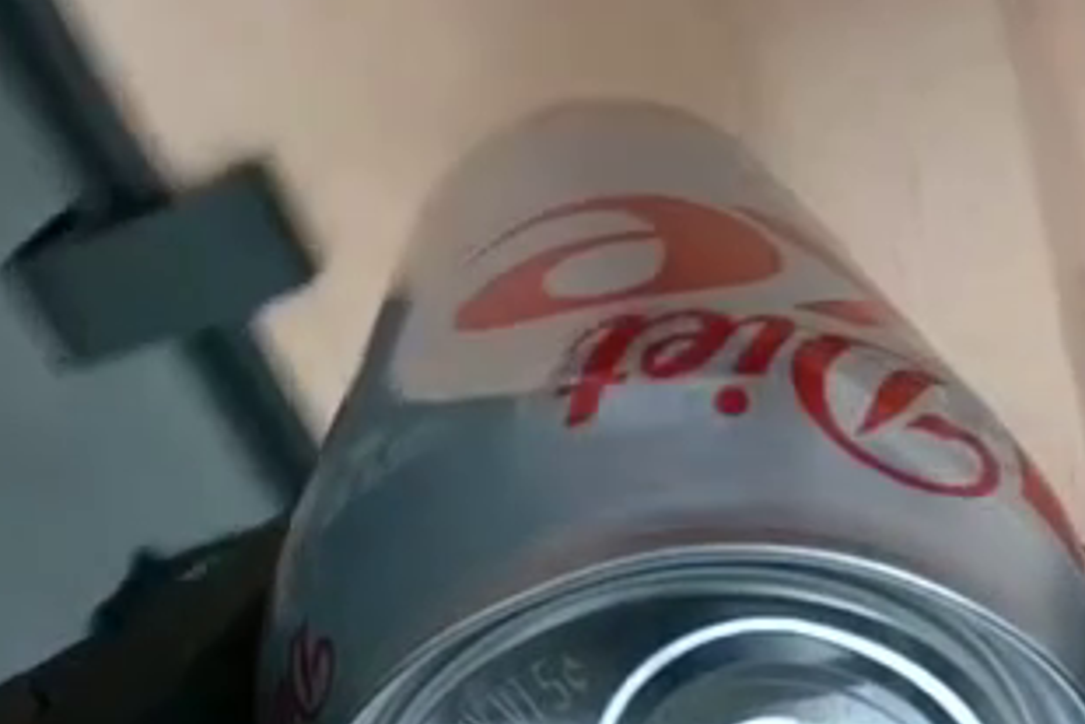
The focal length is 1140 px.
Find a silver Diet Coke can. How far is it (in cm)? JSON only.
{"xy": [673, 442], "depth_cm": 7.1}
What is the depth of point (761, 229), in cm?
10.7
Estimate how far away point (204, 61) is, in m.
0.20
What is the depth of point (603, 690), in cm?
6.9
